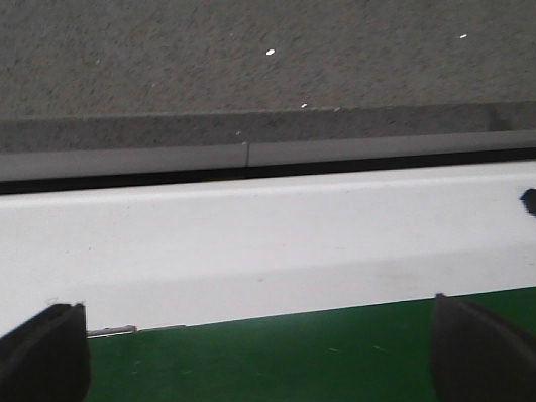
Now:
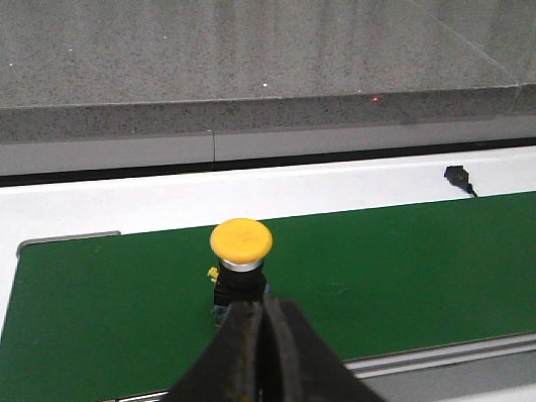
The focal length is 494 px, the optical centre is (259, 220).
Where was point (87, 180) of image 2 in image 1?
[99, 184]
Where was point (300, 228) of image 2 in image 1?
[354, 326]
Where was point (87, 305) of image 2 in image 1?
out of view
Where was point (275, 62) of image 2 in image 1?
[331, 40]
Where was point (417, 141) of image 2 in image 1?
[496, 147]
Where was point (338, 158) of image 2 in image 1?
[397, 163]
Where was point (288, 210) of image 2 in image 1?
[333, 245]
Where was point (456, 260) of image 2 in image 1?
out of view
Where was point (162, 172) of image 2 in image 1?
[186, 178]
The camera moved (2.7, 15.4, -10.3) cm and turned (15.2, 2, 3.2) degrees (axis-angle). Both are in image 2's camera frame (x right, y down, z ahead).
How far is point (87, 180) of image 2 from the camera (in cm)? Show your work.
Match in image 1: (99, 184)
Lens distortion: small
With the camera's turn undone = (99, 184) rotated by (-15.2, -2, -3.2) degrees = (78, 327)
Shift in y = 327 − 180 = 147 px
Pixels from centre = 327 − 220 = 107 px
Depth = (focal length × move down − pixels from centre × move ahead) / shift = (494 × 15.4 − 107 × (-10.3)) / 147 = (7607.6 − (-1102.1)) / 147 = 8709.7 / 147 = 59.2 cm
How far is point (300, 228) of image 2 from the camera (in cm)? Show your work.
Match in image 1: (354, 326)
Lens distortion: small
With the camera's turn undone = (354, 326) rotated by (-15.2, -2, -3.2) degrees = (355, 468)
Shift in y = 468 − 228 = 240 px
Pixels from centre = 468 − 220 = 248 px
Depth = (focal length × move down − pixels from centre × move ahead) / shift = (494 × 15.4 − 248 × (-10.3)) / 240 = (7607.6 − (-2554.4)) / 240 = 10162 / 240 = 42.3 cm
